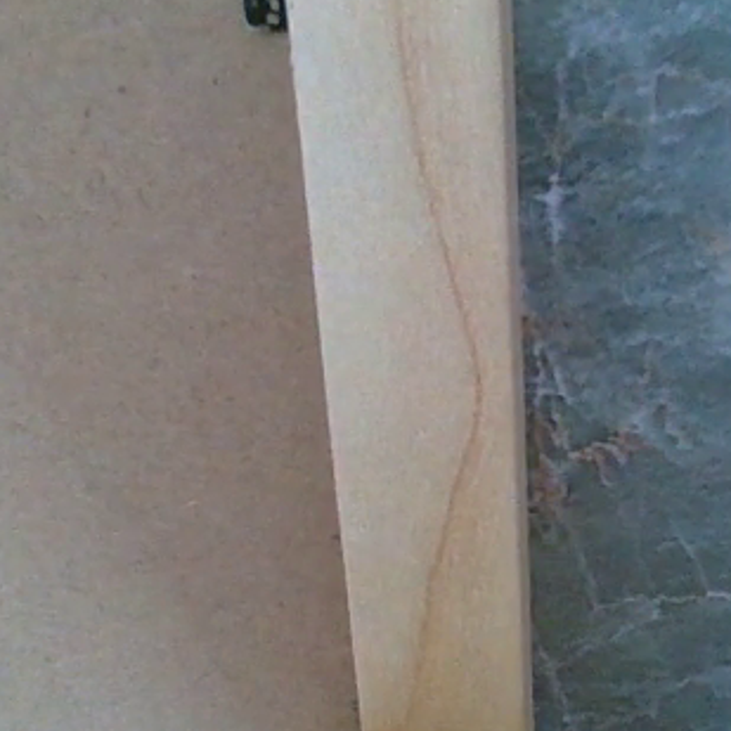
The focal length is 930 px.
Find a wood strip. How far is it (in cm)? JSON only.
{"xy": [398, 1], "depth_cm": 6.9}
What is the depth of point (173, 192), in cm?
8.6
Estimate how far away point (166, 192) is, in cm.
8.6
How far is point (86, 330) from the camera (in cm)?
9.1
